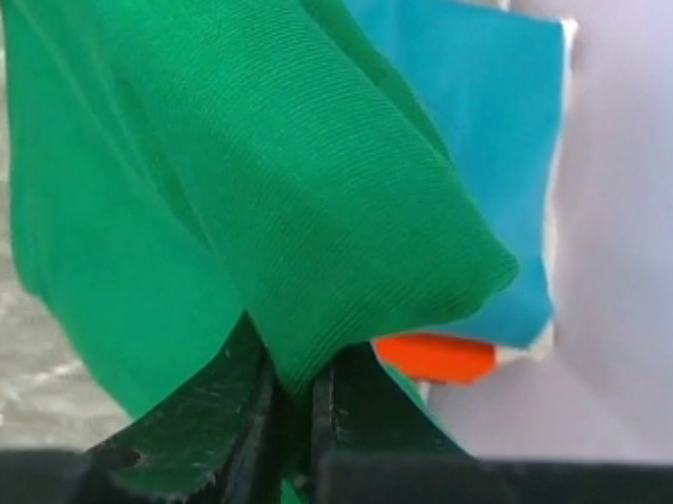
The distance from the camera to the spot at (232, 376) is 10.0 cm.
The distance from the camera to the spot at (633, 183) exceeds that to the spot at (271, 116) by 34.1 cm.
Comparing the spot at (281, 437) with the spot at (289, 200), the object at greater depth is the spot at (289, 200).
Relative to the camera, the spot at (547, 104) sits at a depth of 46.2 cm.
